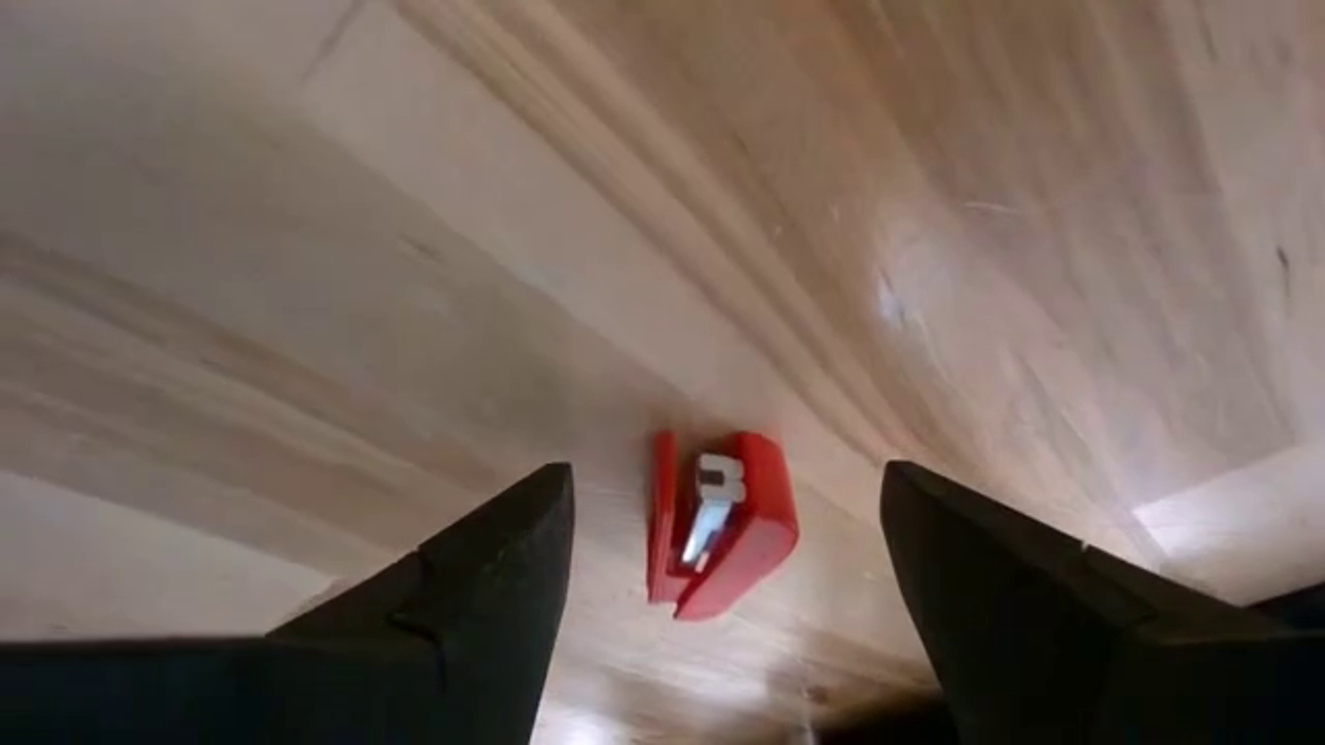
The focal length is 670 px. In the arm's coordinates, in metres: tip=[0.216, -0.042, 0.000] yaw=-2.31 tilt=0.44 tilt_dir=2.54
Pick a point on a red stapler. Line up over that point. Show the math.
Red stapler: at (725, 530)
Where the gripper would land: (739, 480)
Gap right in the image ≈ -0.002 m
Gap up in the image ≈ -0.010 m
Image right, in the arm's axes = (cos(yaw), sin(yaw)) = (cos(-2.31), sin(-2.31)) = (-0.674, -0.739)
Image up, in the arm's axes = (-sin(yaw), cos(yaw)) = (0.739, -0.674)
Move = gap right × image right + gap up × image up = -0.002 × (-0.674, -0.739) + (-0.010) × (0.739, -0.674) = (-0.006, 0.008) m
Goal = tip + move = (0.216, -0.042) + (-0.006, 0.008) = (0.210, -0.034) m
Length of the move = √((-0.006)² + 0.008²) = 0.010 m
Already lined up (within 0.02 m)? 0.010 < 0.02, so yes
